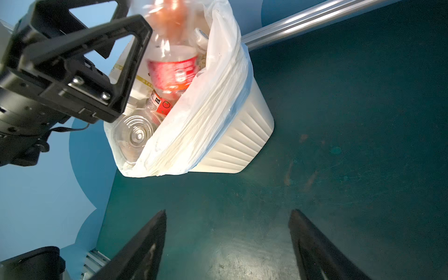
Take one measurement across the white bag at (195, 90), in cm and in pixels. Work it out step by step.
Actual size ≈ 20.9 cm
Opposite edges: (124, 175), (240, 38)
Size in pixels = √((240 − 124)² + (175 − 38)²) = 180 px
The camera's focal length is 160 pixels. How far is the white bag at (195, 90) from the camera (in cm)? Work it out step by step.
Distance from the camera = focal length × actual size / size in pixels = 160 × 20.9 / 180 = 18.6 cm
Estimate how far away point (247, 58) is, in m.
0.214
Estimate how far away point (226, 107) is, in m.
0.208
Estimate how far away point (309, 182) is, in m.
0.350
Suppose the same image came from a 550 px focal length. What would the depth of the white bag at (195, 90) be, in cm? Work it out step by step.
Distance from the camera = focal length × actual size / size in pixels = 550 × 20.9 / 180 = 63.9 cm
